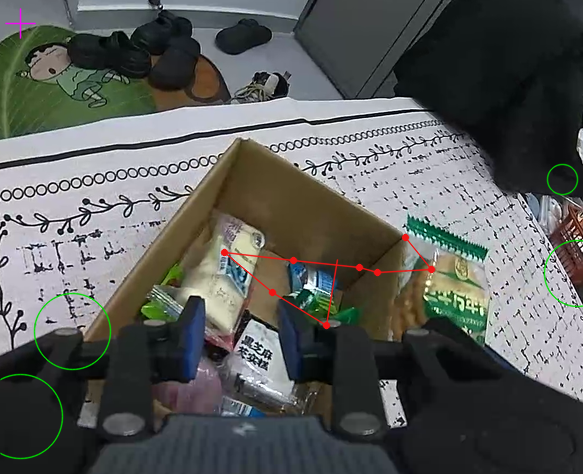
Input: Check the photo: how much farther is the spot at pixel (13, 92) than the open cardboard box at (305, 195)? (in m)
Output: 0.495
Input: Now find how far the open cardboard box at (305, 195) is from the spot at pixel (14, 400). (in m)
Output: 0.265
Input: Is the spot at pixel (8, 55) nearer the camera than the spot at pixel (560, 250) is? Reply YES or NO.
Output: NO
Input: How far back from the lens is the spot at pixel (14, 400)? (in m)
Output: 0.057
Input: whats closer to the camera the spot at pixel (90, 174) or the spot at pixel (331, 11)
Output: spot at pixel (90, 174)
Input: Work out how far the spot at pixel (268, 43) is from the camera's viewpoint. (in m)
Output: 1.434
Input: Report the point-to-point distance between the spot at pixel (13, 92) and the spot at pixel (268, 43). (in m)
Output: 0.968
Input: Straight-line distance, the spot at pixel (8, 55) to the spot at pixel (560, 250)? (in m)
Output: 1.400
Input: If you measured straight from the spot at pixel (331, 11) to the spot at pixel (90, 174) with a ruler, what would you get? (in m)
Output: 1.372
